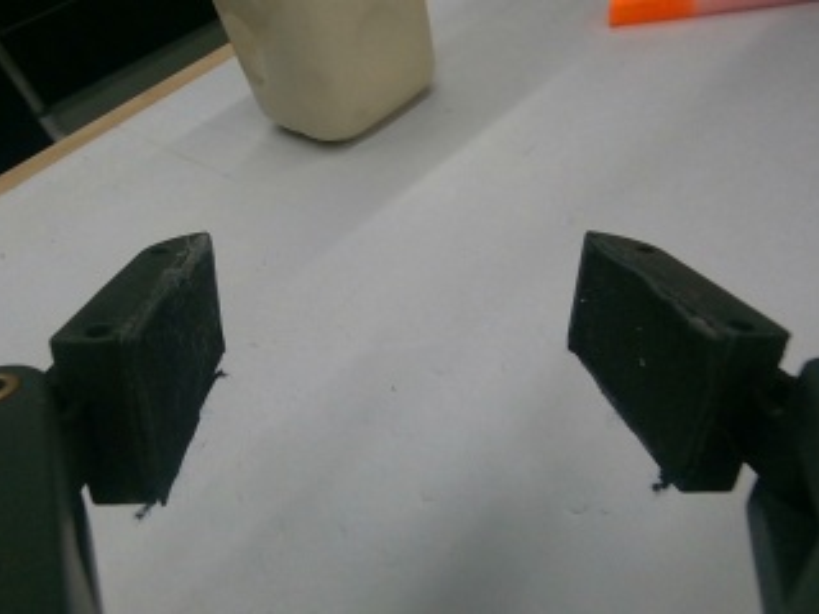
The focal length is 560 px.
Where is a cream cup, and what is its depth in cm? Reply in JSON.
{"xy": [331, 57], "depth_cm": 24.7}
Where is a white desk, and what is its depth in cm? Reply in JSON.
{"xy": [441, 257], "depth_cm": 20.6}
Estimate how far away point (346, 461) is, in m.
0.157
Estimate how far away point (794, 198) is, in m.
0.181
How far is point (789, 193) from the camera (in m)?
0.184
